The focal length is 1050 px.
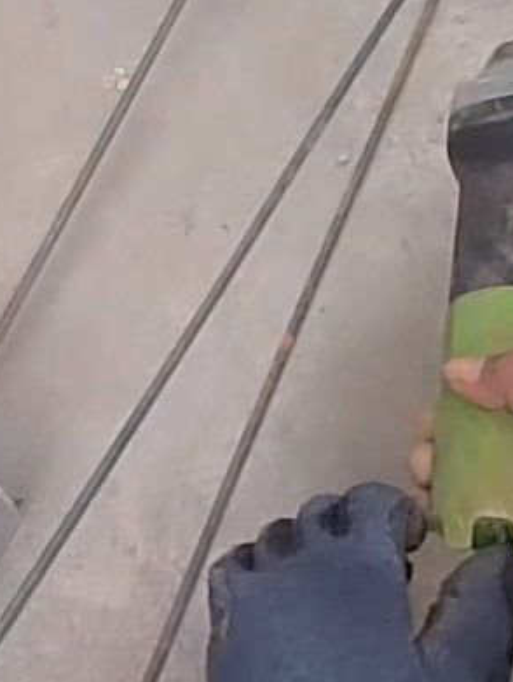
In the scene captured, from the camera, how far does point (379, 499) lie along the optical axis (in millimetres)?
404

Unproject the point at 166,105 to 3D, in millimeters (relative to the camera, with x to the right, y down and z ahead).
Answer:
(-62, -164, 714)

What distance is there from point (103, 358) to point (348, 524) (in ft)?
0.923

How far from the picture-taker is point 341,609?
371 millimetres

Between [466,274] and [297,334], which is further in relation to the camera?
[297,334]

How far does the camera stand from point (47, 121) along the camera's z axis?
690mm

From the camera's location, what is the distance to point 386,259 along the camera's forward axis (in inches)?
26.70

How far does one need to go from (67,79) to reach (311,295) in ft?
0.744

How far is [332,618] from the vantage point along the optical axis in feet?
1.214

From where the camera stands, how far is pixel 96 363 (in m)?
0.639

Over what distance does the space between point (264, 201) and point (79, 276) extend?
132 mm

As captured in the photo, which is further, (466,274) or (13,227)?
(13,227)

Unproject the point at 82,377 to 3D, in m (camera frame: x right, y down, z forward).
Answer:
(-0.106, 0.022, 0.634)

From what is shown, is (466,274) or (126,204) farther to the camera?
(126,204)

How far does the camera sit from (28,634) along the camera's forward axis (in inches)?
22.92

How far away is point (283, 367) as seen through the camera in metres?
0.648

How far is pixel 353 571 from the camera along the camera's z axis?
1.243ft

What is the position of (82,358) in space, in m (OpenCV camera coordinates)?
(-0.107, 0.010, 0.639)

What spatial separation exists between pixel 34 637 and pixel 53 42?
0.392 metres

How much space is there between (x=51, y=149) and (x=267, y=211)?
0.150 metres

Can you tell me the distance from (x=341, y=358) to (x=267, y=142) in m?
0.162
